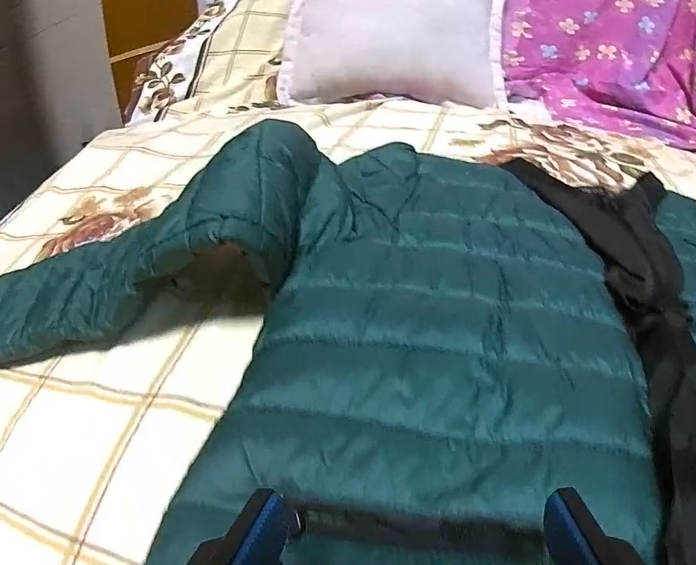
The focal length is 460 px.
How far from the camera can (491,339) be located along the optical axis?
22.6cm

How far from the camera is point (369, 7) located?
0.707 m

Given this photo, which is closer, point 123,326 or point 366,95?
point 123,326

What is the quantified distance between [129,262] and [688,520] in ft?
1.052

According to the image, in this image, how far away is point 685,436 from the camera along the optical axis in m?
0.160

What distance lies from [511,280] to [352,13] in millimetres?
666

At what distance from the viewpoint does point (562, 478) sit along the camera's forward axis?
6.15 inches

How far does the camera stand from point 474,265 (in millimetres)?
283

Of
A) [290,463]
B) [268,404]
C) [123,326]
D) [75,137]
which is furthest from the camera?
[75,137]

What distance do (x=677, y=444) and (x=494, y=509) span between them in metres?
0.096

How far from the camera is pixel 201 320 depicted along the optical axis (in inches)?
11.90

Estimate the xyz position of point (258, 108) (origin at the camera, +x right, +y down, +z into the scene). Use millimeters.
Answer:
(-167, -319, 776)

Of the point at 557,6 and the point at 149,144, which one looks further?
the point at 557,6

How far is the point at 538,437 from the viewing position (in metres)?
0.175

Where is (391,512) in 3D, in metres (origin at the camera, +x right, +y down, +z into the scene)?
(0.015, 0.087, 0.157)

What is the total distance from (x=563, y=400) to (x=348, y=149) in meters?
0.424

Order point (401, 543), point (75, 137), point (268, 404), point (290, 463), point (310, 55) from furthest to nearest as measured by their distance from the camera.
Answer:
point (75, 137) > point (310, 55) > point (268, 404) > point (290, 463) > point (401, 543)

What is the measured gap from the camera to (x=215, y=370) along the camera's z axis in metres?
0.261

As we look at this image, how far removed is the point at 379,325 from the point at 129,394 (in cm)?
15.8

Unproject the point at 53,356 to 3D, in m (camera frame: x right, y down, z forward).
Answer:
(-0.224, 0.042, 0.289)

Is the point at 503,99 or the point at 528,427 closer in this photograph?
the point at 528,427

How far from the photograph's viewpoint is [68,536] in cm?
17.6

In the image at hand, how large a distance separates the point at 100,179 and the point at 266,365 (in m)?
0.486
